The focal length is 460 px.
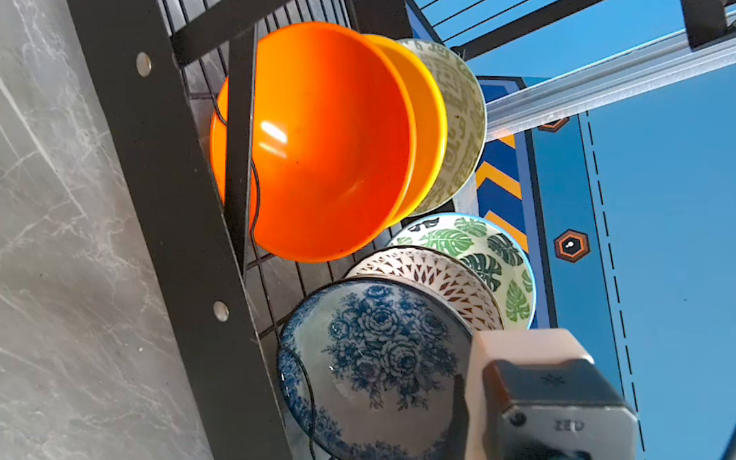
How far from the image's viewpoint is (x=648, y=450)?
0.644 metres

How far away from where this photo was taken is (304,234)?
0.848 ft

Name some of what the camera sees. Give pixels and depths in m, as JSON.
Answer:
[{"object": "white leaf-printed bowl", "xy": [482, 253], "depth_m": 0.410}]

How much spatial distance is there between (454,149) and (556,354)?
0.725 feet

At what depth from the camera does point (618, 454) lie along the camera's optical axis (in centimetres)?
13.0

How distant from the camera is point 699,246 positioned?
0.682 meters

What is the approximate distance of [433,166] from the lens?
281 millimetres

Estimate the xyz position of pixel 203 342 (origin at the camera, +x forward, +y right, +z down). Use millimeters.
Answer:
(186, -71, 45)

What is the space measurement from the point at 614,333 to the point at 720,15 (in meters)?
0.463

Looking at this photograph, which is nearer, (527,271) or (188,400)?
(188,400)

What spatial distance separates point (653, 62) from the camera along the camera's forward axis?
73.8cm

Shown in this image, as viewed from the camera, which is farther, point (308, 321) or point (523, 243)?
point (523, 243)

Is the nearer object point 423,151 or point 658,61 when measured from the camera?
point 423,151

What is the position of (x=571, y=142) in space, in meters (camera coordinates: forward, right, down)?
(0.790, 0.297, -0.119)

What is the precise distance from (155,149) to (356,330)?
16.2 centimetres

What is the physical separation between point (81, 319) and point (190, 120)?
0.096m

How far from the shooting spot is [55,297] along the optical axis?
0.172 m

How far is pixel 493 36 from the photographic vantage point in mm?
379
